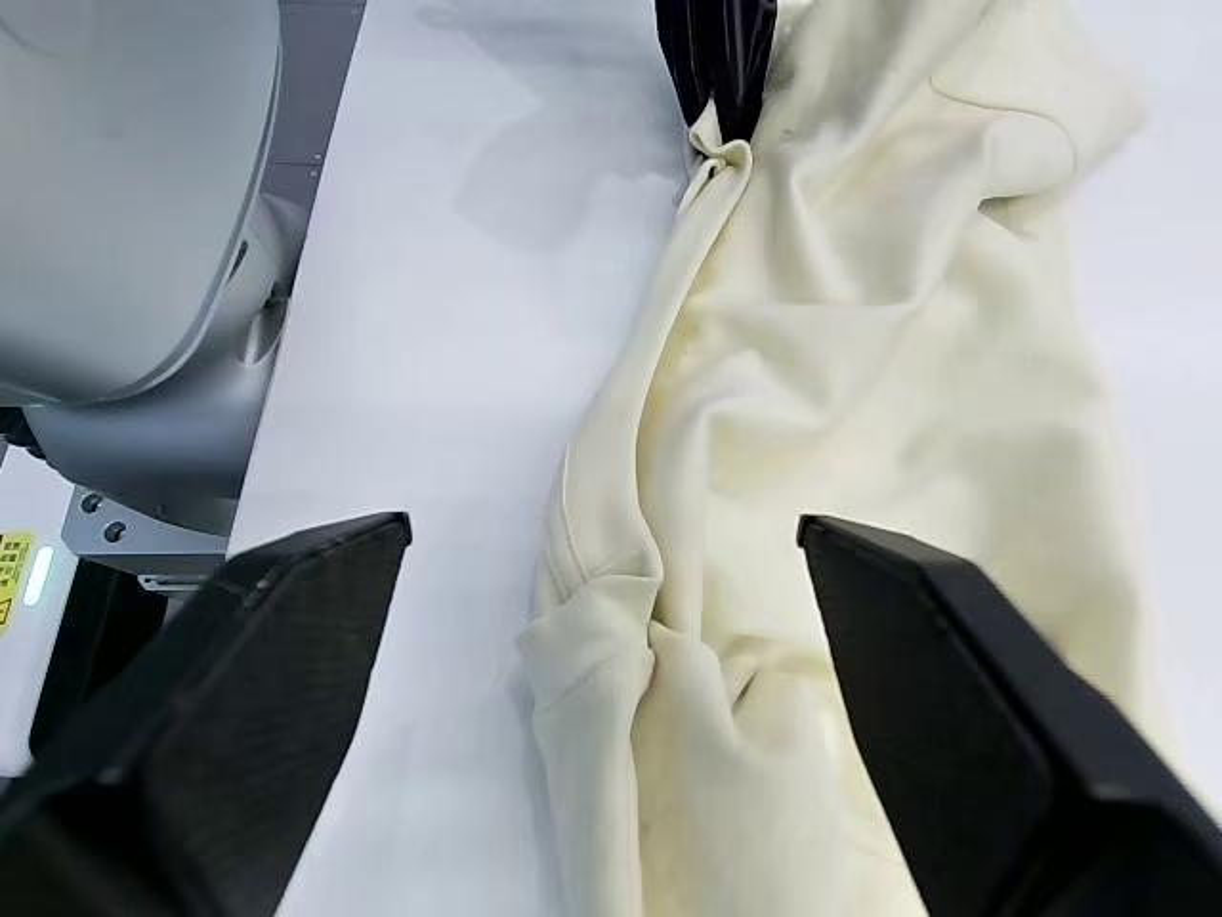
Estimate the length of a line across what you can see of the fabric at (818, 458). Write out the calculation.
Physical size ≈ 14.3 cm
Edges: (566, 458), (1116, 458)
Apparent size = 1116 - 566 = 550 px
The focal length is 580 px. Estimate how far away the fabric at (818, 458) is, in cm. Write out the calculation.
Distance = focal length × physical size / apparent size = 580 × 14.3 / 550 = 15.1 cm
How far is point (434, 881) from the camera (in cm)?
12.2
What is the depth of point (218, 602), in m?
0.06
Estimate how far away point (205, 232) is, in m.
0.12
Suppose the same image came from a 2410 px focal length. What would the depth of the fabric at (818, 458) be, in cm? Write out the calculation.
Distance = focal length × physical size / apparent size = 2410 × 14.3 / 550 = 62.7 cm
